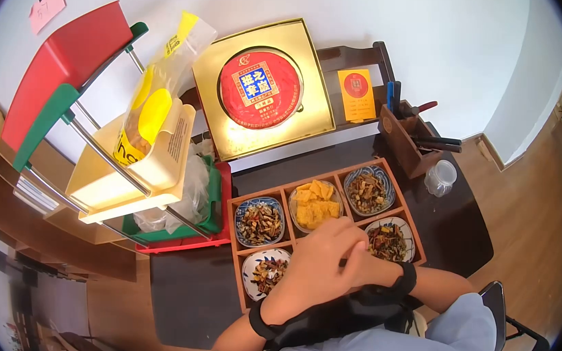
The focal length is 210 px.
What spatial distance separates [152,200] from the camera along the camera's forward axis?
0.246 meters

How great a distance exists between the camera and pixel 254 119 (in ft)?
1.480

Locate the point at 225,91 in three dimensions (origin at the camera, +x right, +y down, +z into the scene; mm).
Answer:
(-121, -184, 426)

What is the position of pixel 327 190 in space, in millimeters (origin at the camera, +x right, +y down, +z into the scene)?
(84, 28, 376)

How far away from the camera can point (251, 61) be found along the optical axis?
1.335ft

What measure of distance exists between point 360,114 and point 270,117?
0.235 meters

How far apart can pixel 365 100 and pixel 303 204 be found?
33.3 cm

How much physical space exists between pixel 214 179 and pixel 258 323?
0.283m

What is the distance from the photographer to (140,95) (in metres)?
0.217

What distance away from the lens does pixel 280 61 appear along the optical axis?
0.417 m

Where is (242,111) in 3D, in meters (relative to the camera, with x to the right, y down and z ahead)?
(-0.084, -0.142, 0.444)

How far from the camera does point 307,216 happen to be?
0.351 meters

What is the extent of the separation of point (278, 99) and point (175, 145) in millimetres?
252

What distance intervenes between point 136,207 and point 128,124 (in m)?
0.119

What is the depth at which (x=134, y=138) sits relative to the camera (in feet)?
0.751

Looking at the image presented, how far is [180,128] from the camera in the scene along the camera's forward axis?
0.976 feet

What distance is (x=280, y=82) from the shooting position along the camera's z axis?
426 millimetres
